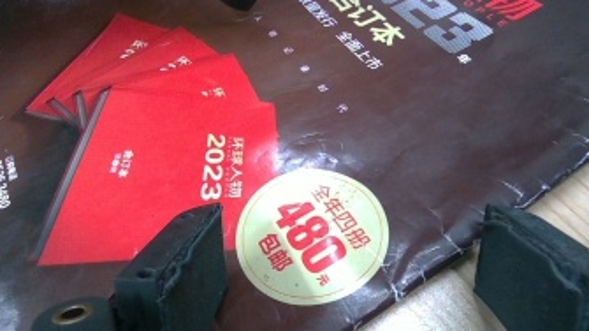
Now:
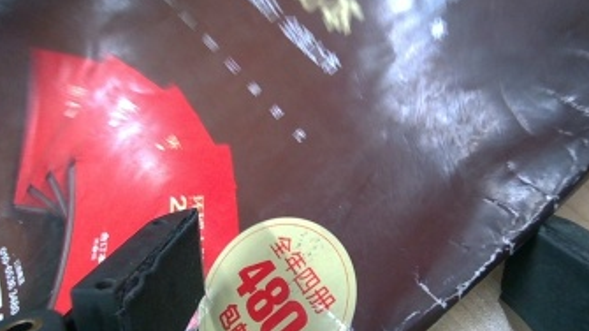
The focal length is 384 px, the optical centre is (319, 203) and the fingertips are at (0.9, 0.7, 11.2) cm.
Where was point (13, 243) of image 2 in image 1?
[9, 141]
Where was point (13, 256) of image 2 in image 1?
[5, 152]
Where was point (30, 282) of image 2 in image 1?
[25, 179]
